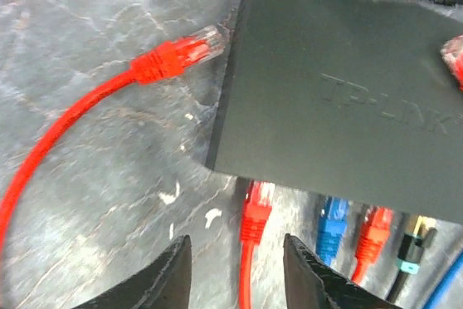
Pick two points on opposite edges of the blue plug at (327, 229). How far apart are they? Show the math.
Actual size ≈ 1.5 cm
Opposite edges: (318, 227), (344, 235)
Size in the image = √((344 - 318)² + (235 - 227)²) = 27 px
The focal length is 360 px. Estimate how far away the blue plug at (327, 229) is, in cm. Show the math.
Distance from the camera = focal length × actual size / size in the image = 360 × 1.5 / 27 = 20.0 cm
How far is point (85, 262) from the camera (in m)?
0.18
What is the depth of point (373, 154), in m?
0.18
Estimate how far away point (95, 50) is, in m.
0.16
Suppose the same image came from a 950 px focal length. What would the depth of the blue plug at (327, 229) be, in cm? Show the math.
Distance from the camera = focal length × actual size / size in the image = 950 × 1.5 / 27 = 52.8 cm
